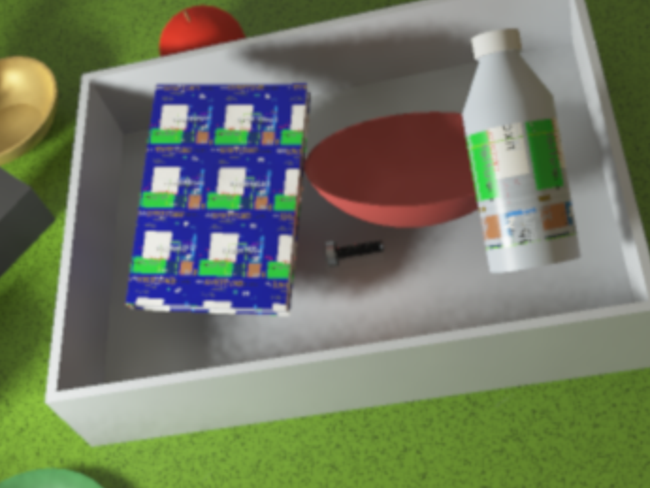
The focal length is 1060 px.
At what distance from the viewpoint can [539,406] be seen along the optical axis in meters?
0.699

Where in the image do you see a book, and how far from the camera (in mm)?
(221, 198), 765 mm

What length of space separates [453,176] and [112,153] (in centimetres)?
28.9

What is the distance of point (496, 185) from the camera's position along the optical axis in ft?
2.175

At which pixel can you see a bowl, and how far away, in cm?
(398,170), 82.5 cm

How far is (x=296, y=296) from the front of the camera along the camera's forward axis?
78.9 cm

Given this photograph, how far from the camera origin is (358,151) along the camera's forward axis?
2.709ft

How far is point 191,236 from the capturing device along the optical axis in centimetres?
76.0

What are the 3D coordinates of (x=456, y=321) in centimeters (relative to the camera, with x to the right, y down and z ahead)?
(9.3, 5.4, 74.5)

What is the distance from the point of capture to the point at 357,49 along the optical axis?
2.810ft

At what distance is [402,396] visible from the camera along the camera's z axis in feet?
2.352

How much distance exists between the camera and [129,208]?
87.8 cm

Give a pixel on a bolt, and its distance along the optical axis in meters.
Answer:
(351, 251), 0.784 meters

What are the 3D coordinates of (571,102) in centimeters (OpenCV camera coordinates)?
(19.1, -10.9, 82.7)
